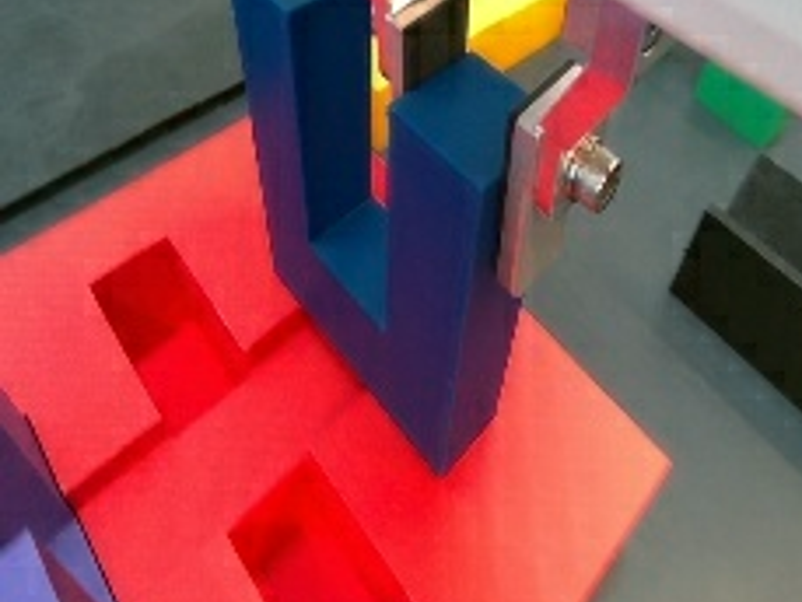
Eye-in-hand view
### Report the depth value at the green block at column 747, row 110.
39.7 cm.

